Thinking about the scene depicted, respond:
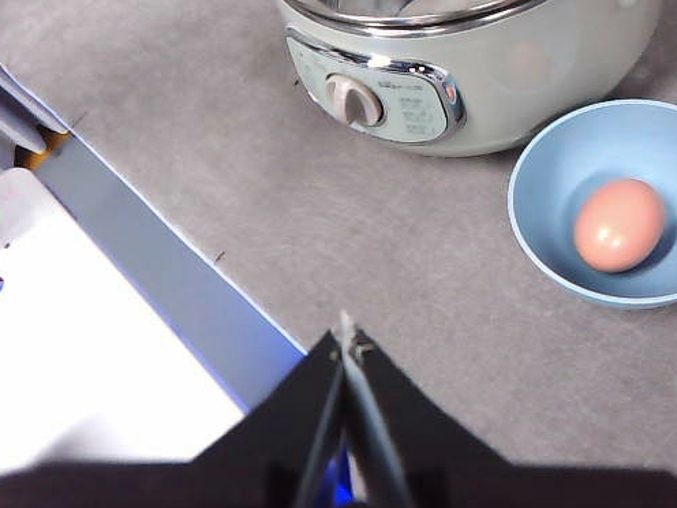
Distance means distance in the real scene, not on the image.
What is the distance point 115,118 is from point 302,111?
18.1 centimetres

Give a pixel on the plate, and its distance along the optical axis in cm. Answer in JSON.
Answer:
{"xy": [554, 247], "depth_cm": 36.4}

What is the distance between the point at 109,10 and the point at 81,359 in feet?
1.177

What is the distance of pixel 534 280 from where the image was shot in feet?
1.234

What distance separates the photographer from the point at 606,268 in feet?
1.116

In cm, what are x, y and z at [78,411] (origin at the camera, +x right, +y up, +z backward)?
(-18.5, -11.2, -44.8)

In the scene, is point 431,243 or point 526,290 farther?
point 431,243

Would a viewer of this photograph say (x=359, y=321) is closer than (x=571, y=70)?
No

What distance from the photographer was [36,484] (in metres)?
0.056

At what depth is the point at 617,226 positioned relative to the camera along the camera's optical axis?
0.334 m

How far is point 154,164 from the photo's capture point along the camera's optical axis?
510mm

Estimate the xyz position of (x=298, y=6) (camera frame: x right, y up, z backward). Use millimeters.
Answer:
(-23, 140, -341)

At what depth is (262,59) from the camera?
0.522m

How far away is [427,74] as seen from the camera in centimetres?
32.3

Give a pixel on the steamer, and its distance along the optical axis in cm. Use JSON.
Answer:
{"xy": [513, 78], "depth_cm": 33.0}

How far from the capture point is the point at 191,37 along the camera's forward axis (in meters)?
0.560

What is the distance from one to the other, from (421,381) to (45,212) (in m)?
0.364

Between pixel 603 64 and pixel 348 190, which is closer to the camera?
pixel 603 64

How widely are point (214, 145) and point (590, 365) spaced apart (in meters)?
0.323
